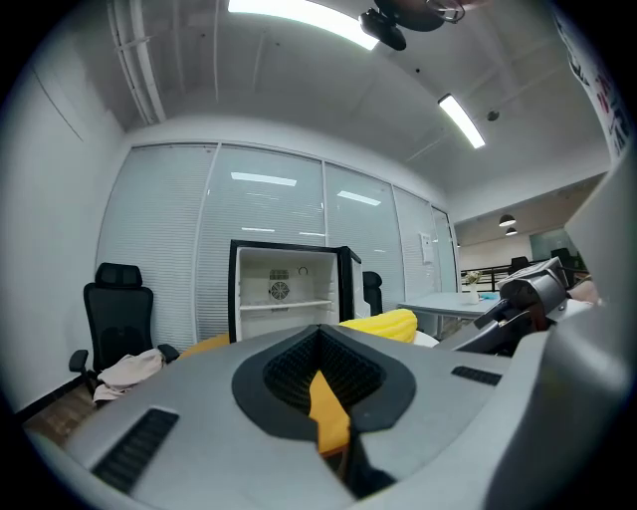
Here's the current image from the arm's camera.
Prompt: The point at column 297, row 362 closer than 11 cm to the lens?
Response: yes

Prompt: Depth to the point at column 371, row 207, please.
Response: 166.1 cm

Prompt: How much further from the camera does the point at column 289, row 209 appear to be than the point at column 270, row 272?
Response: 59.2 cm

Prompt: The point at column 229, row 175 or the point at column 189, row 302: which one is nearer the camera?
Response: the point at column 189, row 302

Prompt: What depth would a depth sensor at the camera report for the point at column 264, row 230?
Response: 113.7 cm

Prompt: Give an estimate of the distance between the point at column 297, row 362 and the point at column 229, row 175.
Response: 145.1 cm

